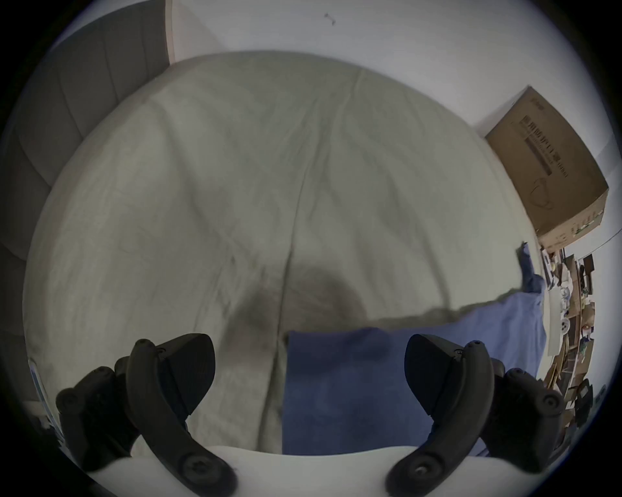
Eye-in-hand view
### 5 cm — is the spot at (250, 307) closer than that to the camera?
Nope

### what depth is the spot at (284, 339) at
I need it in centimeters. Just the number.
10.9

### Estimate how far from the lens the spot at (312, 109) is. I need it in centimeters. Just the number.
21.2

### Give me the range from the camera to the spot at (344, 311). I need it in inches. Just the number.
4.8

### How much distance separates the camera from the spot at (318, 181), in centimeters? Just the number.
16.0

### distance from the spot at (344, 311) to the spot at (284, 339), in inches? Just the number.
1.8

